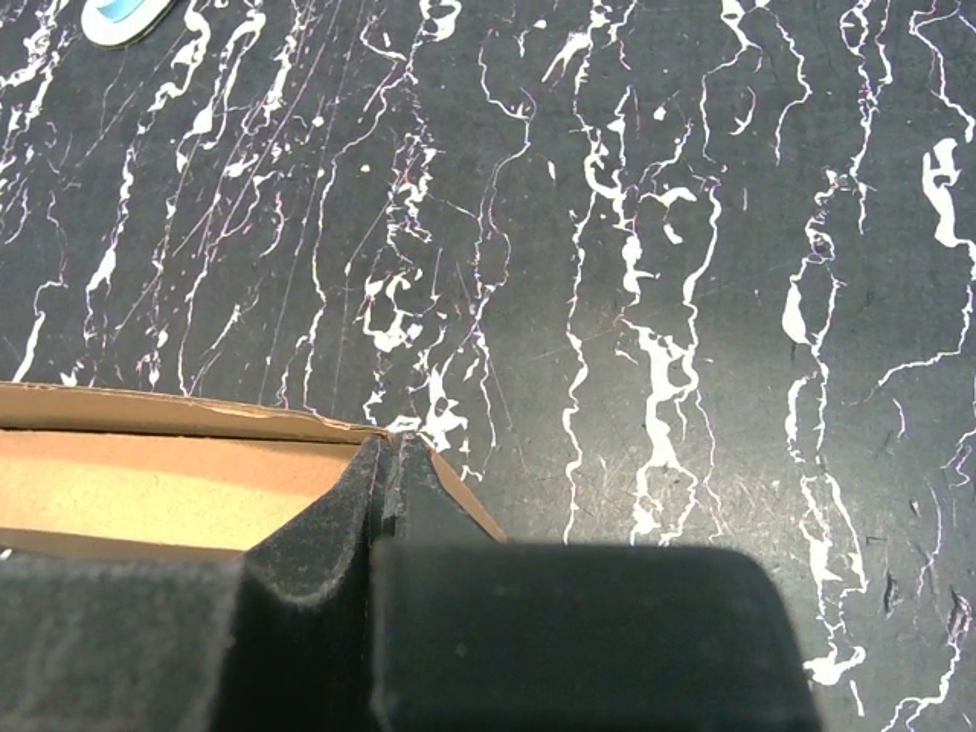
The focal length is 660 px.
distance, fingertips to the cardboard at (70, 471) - 11 centimetres
